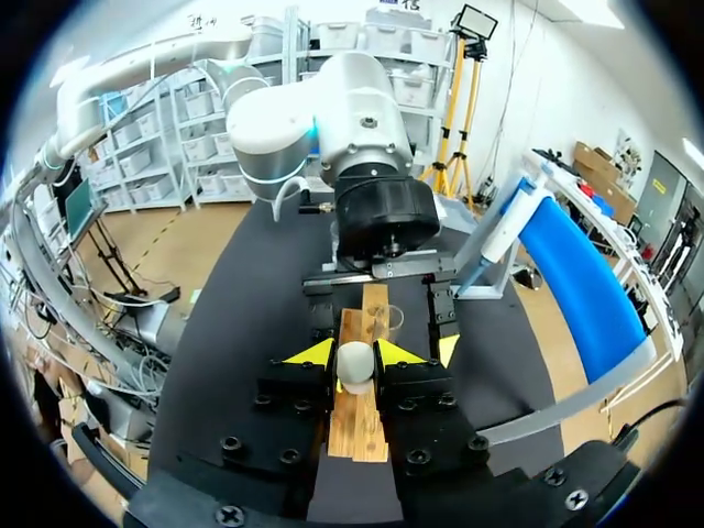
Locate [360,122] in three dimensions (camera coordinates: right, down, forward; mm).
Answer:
(3, -121, 185)

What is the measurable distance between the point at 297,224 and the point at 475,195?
2.455 m

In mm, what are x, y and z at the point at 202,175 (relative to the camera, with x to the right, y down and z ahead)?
(-1623, -860, 1951)

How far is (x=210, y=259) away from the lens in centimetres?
154.4

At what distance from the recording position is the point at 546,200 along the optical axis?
0.204 metres

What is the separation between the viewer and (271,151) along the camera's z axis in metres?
0.225

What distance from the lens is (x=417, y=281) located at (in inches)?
18.14

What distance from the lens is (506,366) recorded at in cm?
31.1

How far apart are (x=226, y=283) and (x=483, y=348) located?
0.516 m

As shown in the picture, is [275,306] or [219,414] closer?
[219,414]

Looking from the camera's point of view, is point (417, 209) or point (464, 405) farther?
point (464, 405)

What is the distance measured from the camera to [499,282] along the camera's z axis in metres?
0.403

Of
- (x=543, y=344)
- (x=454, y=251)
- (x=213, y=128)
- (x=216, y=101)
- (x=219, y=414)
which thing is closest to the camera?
(x=219, y=414)

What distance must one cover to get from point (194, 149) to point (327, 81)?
2158 mm

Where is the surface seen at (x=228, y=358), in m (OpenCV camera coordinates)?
(-0.213, 0.167, 0.316)

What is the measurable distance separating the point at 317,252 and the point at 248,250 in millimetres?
170

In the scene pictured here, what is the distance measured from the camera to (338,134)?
0.189 metres

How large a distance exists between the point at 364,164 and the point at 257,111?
13.5 centimetres

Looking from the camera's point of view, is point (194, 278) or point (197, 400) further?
point (194, 278)

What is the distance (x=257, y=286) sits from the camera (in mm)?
432

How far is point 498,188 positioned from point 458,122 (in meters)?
0.989

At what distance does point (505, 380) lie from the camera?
0.962 ft

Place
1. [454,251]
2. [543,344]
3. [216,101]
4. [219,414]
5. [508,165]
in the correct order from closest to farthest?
1. [219,414]
2. [454,251]
3. [543,344]
4. [216,101]
5. [508,165]
